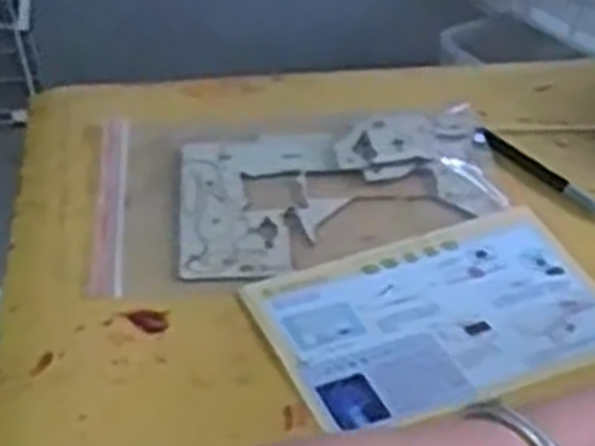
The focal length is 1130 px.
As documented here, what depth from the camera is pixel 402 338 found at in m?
0.671

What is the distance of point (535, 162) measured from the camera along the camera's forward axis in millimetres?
817

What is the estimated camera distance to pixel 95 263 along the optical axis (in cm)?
71.8

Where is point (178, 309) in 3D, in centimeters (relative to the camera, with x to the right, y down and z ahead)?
(-7.3, 5.3, 68.4)

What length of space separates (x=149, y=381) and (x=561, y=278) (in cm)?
26.9

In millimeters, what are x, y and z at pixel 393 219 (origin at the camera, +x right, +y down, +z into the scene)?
(65, -2, 765)

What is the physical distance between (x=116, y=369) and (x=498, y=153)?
32.9 cm

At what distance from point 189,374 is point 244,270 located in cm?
10.2

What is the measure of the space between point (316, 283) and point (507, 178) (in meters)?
0.178

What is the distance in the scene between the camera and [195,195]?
780mm

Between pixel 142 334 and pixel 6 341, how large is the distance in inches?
3.10

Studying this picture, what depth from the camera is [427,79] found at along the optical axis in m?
0.921

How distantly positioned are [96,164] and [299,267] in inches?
7.48

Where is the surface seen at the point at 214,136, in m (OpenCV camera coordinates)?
(-0.063, -0.065, 0.843)

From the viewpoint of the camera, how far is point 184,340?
660 millimetres

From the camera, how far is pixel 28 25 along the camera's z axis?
2861 millimetres

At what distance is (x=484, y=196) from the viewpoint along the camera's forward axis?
0.780 metres

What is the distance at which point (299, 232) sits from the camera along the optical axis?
75.0 cm
